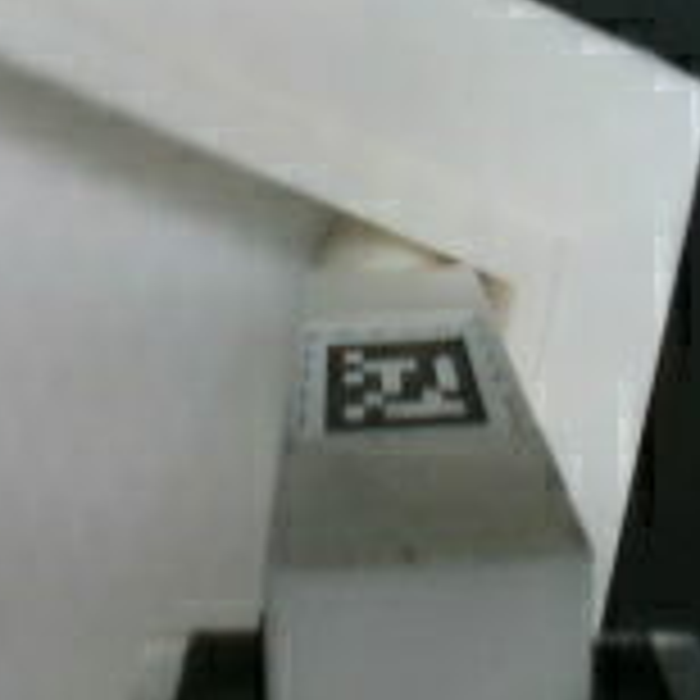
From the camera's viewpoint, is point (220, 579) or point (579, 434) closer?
point (579, 434)

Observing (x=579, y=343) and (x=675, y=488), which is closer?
(x=579, y=343)

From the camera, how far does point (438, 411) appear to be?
85 millimetres

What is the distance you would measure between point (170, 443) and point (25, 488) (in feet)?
0.11

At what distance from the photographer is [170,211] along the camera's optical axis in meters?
0.15

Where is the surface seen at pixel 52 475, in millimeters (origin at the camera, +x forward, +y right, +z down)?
(161, -65, 15)

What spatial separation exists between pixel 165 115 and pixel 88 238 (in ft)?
0.13

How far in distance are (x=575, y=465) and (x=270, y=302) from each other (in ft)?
0.21

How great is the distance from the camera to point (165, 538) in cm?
16.3

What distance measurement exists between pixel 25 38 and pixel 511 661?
9.5 cm

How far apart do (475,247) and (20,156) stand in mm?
92

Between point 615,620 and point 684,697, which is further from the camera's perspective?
point 615,620

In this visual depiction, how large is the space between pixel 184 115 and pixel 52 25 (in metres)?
0.02

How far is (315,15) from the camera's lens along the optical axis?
11.6 centimetres

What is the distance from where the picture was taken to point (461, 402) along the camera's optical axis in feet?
0.28

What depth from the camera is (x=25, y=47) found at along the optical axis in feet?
0.39

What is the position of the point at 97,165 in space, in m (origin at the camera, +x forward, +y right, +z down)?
(0.147, -0.051, -0.021)

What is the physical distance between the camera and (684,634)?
0.561ft

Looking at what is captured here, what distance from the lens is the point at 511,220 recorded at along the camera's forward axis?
12.2 cm

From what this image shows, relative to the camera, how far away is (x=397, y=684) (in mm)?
69

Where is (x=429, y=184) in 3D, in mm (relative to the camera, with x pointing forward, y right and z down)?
(121, 14, -16)

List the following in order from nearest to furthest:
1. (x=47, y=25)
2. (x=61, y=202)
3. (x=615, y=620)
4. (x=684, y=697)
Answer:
(x=684, y=697)
(x=47, y=25)
(x=61, y=202)
(x=615, y=620)

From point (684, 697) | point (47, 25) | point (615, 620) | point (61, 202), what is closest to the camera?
point (684, 697)
